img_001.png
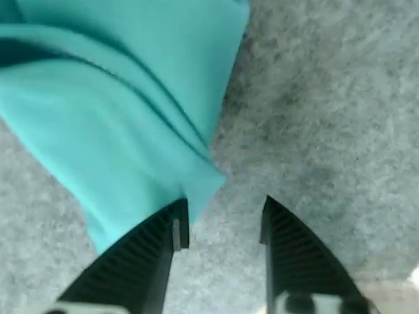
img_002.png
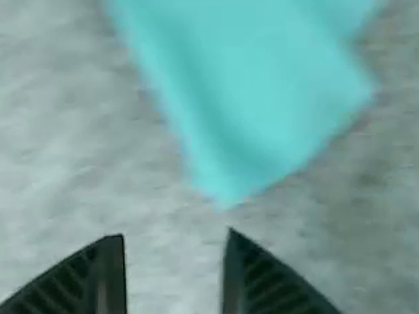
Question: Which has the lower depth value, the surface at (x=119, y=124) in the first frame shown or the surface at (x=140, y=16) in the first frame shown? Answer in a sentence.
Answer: Pretty sure it's the surface at (x=140, y=16) in the first frame shown.

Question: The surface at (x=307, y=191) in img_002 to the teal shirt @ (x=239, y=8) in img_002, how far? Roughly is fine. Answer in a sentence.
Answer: My estimate is 3 inches.

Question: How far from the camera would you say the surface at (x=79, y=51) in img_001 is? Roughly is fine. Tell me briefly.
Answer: Around 5 inches.

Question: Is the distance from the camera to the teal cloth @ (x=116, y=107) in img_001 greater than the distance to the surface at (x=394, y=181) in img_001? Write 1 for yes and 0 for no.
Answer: 0

